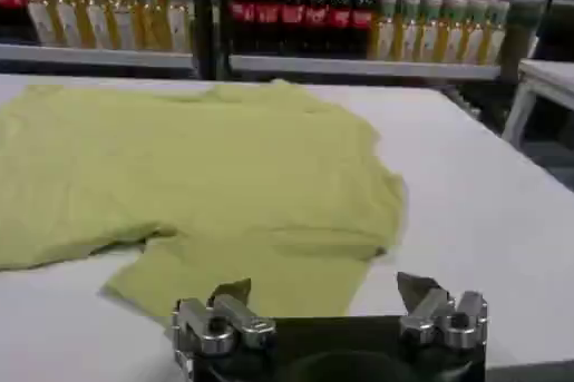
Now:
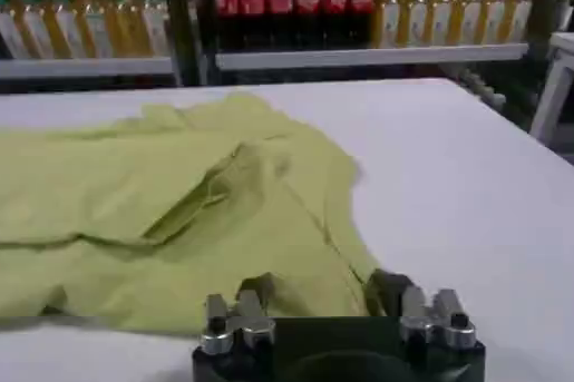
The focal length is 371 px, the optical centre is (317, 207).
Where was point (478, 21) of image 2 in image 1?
[460, 44]
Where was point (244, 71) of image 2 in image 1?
[254, 72]
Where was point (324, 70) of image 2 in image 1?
[323, 76]
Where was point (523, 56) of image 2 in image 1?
[496, 77]
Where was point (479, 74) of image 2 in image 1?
[459, 89]
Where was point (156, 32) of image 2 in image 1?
[177, 31]
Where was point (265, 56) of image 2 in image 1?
[275, 59]
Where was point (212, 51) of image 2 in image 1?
[226, 52]
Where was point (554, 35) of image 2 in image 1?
[521, 61]
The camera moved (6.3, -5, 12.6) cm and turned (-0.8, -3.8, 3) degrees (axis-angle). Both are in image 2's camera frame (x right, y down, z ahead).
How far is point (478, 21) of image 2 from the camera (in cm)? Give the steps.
Match in image 1: (460, 44)
Lens distortion: small
With the camera's turn undone = (460, 44) rotated by (0.8, 3.8, -3) degrees = (481, 25)
Shift in y = 25 − 21 = 4 px, too small to triangulate
Depth ≈ 102.8 cm
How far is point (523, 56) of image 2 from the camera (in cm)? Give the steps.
Match in image 1: (496, 77)
Lens distortion: small
With the camera's turn undone = (496, 77) rotated by (0.8, 3.8, -3) degrees = (521, 56)
Shift in x = 521 − 523 = -2 px, too small to triangulate
Depth ≈ 107.9 cm
